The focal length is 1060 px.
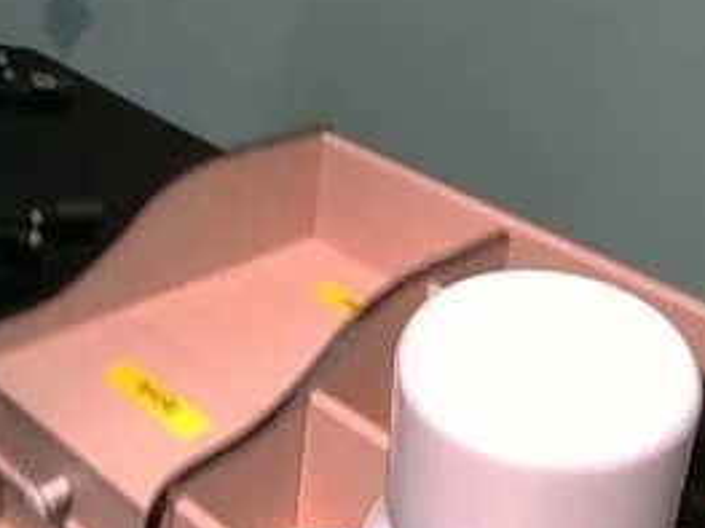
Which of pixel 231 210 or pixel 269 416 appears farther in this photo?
pixel 231 210

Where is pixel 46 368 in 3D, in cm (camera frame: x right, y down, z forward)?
(-11.0, 3.8, 39.4)

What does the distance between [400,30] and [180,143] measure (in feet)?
0.752

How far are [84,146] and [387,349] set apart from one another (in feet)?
1.520

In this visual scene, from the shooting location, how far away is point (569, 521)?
0.108m

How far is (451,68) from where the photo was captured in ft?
2.070

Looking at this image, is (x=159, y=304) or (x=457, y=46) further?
(x=457, y=46)

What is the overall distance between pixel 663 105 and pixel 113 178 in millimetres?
385

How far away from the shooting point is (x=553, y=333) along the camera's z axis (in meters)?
0.120

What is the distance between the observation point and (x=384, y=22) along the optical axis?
25.94 inches

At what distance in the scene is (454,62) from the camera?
628 mm

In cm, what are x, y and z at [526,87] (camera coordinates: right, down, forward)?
(10.0, -10.1, 59.6)

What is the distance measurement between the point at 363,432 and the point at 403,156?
1.183 feet

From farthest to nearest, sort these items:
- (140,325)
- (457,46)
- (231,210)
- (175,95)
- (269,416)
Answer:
(175,95) > (457,46) > (231,210) > (140,325) > (269,416)

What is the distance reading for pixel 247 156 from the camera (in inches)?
17.77

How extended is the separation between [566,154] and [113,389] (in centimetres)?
30.9

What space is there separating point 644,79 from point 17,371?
1.114 ft

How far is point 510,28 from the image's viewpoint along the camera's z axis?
592mm

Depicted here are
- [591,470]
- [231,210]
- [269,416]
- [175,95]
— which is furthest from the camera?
[175,95]

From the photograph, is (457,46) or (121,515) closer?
(121,515)

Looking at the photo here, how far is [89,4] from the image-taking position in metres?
0.882

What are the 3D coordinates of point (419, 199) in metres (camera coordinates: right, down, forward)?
(0.029, -0.028, 0.451)

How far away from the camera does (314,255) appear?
1.608 feet
